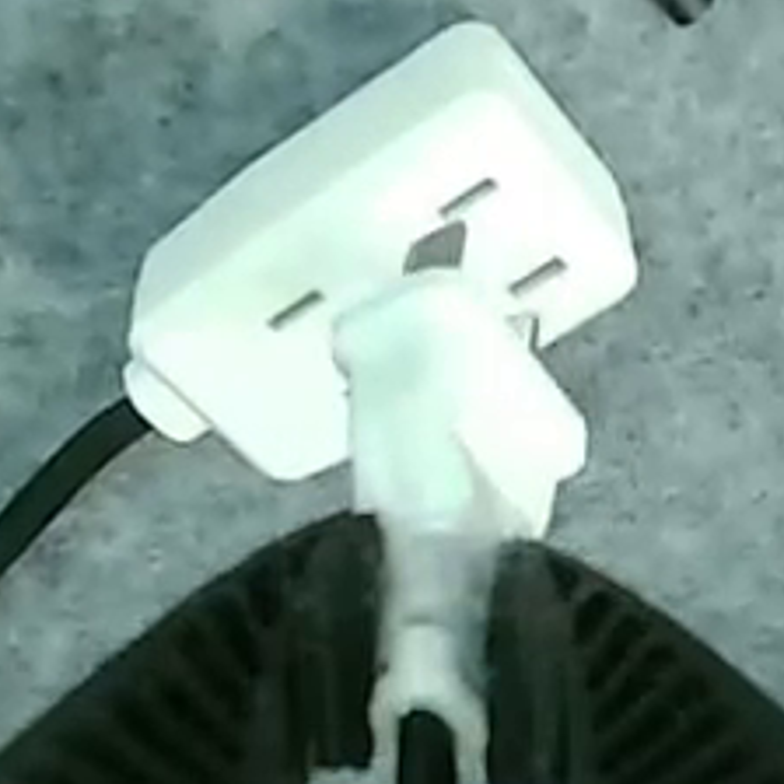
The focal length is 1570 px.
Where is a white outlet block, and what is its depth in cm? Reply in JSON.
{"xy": [456, 138], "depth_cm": 15.3}
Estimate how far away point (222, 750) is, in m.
0.101
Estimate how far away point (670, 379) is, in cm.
19.2
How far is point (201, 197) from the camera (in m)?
0.173
